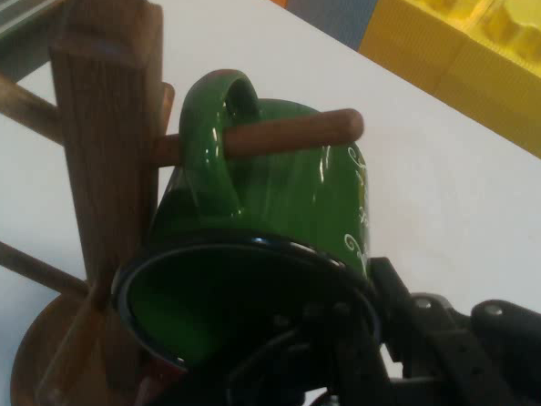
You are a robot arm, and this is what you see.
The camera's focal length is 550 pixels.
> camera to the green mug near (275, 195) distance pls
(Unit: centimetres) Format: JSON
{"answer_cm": 15.2}
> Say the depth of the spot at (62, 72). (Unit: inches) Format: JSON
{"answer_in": 4.8}
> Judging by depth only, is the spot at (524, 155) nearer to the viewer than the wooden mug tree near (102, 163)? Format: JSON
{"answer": false}
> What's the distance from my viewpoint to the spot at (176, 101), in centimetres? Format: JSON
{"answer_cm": 50.8}
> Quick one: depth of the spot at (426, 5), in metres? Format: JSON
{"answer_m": 0.935}
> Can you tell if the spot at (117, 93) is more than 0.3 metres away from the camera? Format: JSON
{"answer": false}
